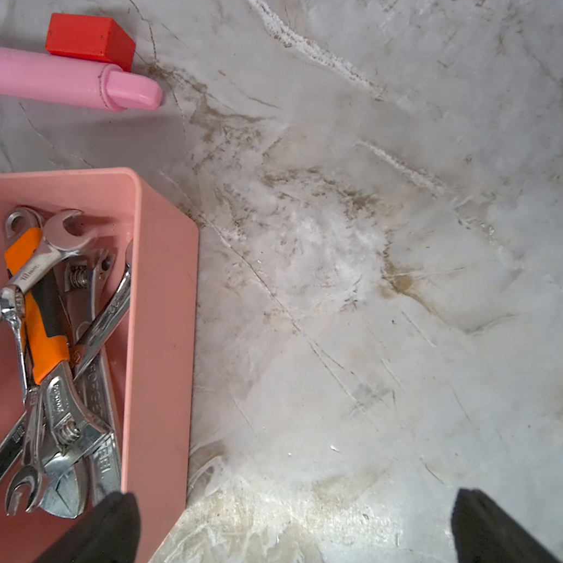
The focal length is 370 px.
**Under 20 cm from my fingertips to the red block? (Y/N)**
N

